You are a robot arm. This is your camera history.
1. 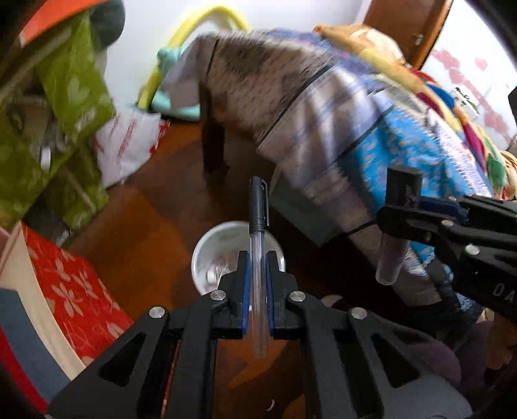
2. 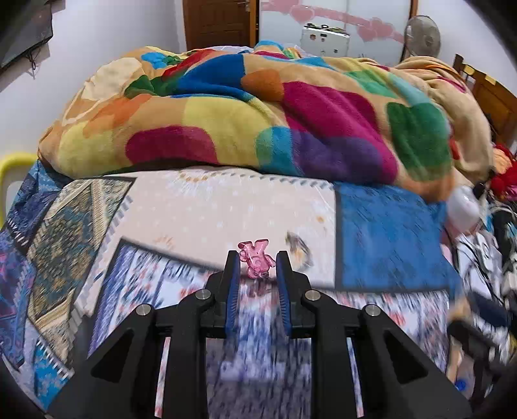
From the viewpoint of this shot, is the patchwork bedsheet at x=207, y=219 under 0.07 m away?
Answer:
no
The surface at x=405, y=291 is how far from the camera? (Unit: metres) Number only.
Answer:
0.123
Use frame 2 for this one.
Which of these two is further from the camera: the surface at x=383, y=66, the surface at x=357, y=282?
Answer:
surface at x=383, y=66
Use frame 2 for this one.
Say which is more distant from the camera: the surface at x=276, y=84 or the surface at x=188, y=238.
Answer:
surface at x=276, y=84
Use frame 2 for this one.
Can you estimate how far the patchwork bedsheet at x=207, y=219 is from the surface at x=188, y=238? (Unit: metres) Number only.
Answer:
0.023
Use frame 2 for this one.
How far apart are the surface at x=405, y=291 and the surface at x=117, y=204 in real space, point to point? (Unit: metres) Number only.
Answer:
0.295
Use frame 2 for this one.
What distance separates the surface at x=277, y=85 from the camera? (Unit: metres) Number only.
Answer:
0.229
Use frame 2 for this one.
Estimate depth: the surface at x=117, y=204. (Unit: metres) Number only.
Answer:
0.178
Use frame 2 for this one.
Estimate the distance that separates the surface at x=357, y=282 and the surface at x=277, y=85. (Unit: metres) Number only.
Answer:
0.248
